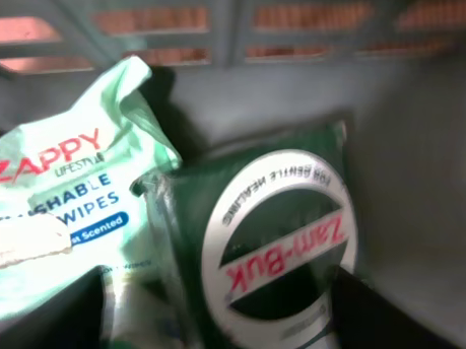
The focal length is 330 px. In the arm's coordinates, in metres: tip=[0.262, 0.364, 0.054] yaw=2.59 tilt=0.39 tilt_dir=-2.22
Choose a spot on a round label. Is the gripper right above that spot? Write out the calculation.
Round label: pixel (280, 231)
Going straight down, the gripper lands at: (210, 283)
Error right in the picture ≈ 0.020 m
Error up in the picture ≈ 0.016 m
Picture right, in the arm's axes = (cos(yaw), sin(yaw)) = (cos(2.59), sin(2.59)) = (-0.852, 0.524)
Picture up, in the arm's axes = (-sin(yaw), cos(yaw)) = (-0.524, -0.852)
Move = error right · picture right + error up · picture up = 0.020 · (-0.852, 0.524) + 0.016 · (-0.524, -0.852) = (-0.025, -0.003) m
New position = tip + move = (0.262, 0.364) + (-0.025, -0.003) = (0.237, 0.361) m
Length of the move = √((-0.025)² + (-0.003)²) = 0.025 m
Lined up (within 0.02 m)? 0.025 ≥ 0.02, so no
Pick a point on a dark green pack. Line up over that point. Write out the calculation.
Dark green pack: pixel (251, 211)
Going straight down, the gripper lands at: (210, 283)
Error right in the picture ≈ 0.010 m
Error up in the picture ≈ 0.022 m
Picture right, in the arm's axes = (cos(yaw), sin(yaw)) = (cos(2.59), sin(2.59)) = (-0.852, 0.524)
Picture up, in the arm's axes = (-sin(yaw), cos(yaw)) = (-0.524, -0.852)
Move = error right · picture right + error up · picture up = 0.010 · (-0.852, 0.524) + 0.022 · (-0.524, -0.852) = (-0.020, -0.014) m
New position = tip + move = (0.262, 0.364) + (-0.020, -0.014) = (0.242, 0.350) m
Length of the move = √((-0.020)² + (-0.014)²) = 0.024 m
Lined up before moving (within 0.02 m)? 0.024 ≥ 0.02, so no
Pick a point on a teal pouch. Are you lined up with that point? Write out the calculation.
Teal pouch: pixel (30, 216)
Going straight down, the gripper lands at: (210, 283)
Error right in the picture ≈ -0.051 m
Error up in the picture ≈ 0.019 m
Picture right, in the arm's axes = (cos(yaw), sin(yaw)) = (cos(2.59), sin(2.59)) = (-0.852, 0.524)
Picture up, in the arm's axes = (-sin(yaw), cos(yaw)) = (-0.524, -0.852)
Move = error right · picture right + error up · picture up = -0.051 · (-0.852, 0.524) + 0.019 · (-0.524, -0.852) = (0.033, -0.043) m
New position = tip + move = (0.262, 0.364) + (0.033, -0.043) = (0.295, 0.321) m
Length of the move = √(0.033² + (-0.043)²) = 0.054 m
Lined up (within 0.02 m)? 0.054 ≥ 0.02, so no
